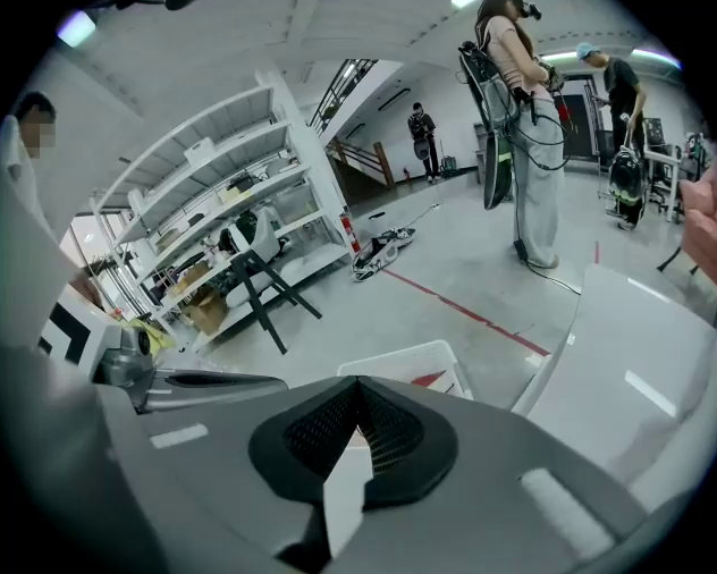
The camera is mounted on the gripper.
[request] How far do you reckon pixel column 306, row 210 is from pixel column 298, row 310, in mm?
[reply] approximately 854 millimetres
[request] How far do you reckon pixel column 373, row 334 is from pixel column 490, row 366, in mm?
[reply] approximately 549 millimetres
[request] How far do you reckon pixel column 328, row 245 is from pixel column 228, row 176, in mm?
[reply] approximately 1350 millimetres
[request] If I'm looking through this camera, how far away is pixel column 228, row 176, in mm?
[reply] approximately 1356 millimetres
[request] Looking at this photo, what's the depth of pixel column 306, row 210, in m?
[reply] approximately 1.373 metres
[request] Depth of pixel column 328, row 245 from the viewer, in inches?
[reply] approximately 77.1 inches
